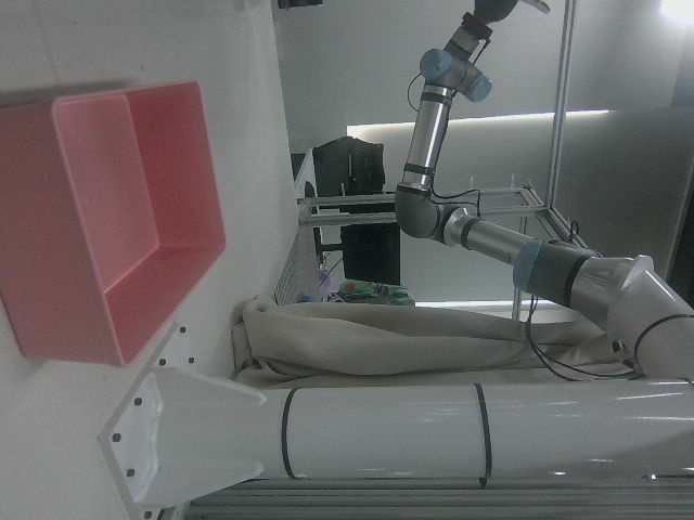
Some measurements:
Looking at the point at (x=222, y=126) and the point at (x=286, y=467), what sits nearer the lens is the point at (x=286, y=467).
The estimated depth of the point at (x=403, y=411) from the camera is 660 mm.
The estimated depth of the point at (x=280, y=144) from the camera is 1614 mm.
